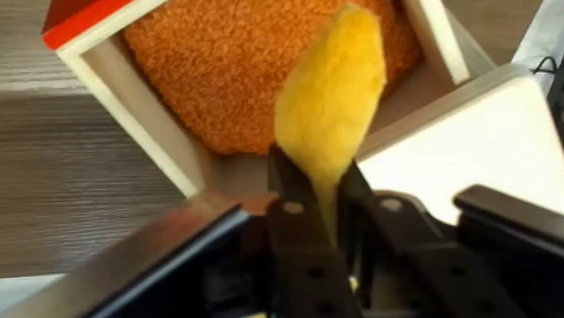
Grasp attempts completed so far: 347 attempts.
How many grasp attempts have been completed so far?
347 attempts
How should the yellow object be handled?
Grip it gently, as it appears soft.
How far is the point at pixel [332, 91] located from the surface at [133, 24] in centimetres? No need to be exact. Number only.
9
Figure out whether the orange fluffy cloth at pixel [256, 32] or the point at pixel [332, 91] is nearer the camera.
point at pixel [332, 91]
How far from the camera would you say the surface at [427, 8] is in centimetres? No need to be exact. Number only.
19
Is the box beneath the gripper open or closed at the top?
The box is open at the top.
Would you say the surface at [484, 279] or the surface at [133, 24] is farther from the camera?
surface at [133, 24]
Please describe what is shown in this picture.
A dark gripper holds a soft, yellow, fuzzy object above an open-topped box containing a fluffy orange item, all over a wood-grain surface.
